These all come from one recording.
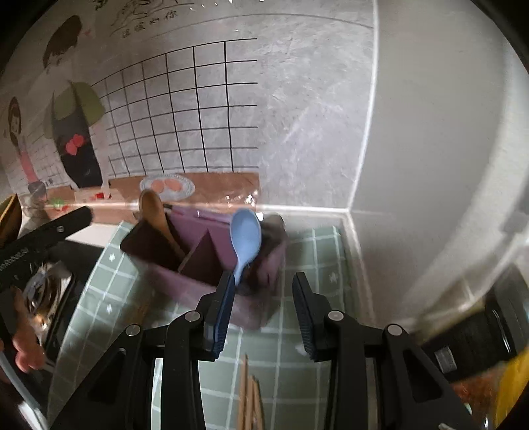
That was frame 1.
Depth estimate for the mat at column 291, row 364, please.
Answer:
201 millimeters
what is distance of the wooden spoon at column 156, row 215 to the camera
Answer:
240 millimeters
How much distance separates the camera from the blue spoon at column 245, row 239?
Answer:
201 millimeters
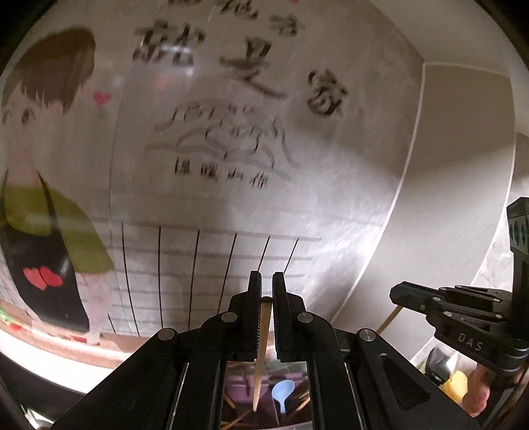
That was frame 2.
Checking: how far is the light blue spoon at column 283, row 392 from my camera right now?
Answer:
226 millimeters
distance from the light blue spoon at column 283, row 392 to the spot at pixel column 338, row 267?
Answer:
223 millimeters
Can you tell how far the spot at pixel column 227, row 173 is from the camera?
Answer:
186 millimeters
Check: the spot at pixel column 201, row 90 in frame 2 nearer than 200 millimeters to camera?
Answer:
Yep
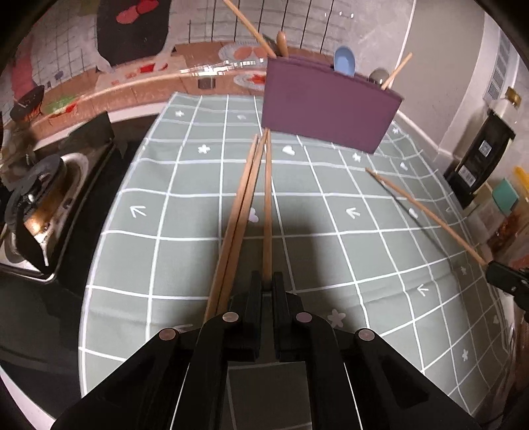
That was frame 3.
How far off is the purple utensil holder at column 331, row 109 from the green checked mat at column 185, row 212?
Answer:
214 millimeters
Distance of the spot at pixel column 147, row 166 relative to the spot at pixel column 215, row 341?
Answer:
191 millimeters
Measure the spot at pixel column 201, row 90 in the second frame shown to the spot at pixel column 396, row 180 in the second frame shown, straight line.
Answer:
316 millimeters
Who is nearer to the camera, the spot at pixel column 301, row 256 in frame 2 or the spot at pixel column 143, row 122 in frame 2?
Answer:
The spot at pixel column 143, row 122 in frame 2
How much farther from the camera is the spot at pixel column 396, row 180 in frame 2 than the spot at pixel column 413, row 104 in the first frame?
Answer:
170 millimeters
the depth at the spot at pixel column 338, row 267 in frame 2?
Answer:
321 millimeters
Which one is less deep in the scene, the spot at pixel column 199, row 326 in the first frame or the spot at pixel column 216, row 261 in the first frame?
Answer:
The spot at pixel column 199, row 326 in the first frame
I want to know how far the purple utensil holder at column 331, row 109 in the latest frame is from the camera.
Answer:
223 millimeters
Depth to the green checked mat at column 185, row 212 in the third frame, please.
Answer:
163 millimeters
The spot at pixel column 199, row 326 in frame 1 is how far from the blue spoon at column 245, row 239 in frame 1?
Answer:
132 millimeters
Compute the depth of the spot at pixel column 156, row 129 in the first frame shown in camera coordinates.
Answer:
252 millimeters
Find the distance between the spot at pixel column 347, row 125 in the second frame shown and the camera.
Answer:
210 millimeters
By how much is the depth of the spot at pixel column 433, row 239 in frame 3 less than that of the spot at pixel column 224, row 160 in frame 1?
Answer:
101 millimeters
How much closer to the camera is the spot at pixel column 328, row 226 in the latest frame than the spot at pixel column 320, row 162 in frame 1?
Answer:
99 millimeters
